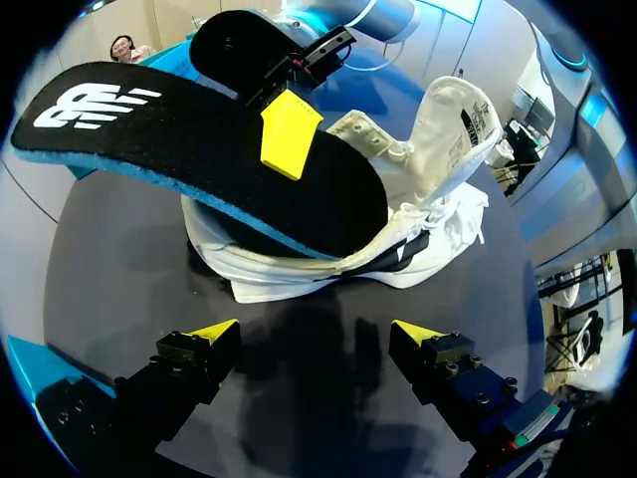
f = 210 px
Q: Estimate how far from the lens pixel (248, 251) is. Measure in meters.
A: approximately 0.119 meters
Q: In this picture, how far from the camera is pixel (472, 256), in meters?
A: approximately 0.216 meters
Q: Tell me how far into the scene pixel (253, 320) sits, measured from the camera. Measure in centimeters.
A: approximately 17.6 centimeters
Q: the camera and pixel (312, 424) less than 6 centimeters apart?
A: no
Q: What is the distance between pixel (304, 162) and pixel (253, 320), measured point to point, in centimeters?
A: approximately 14.5 centimeters
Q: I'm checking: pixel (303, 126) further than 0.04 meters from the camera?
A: yes
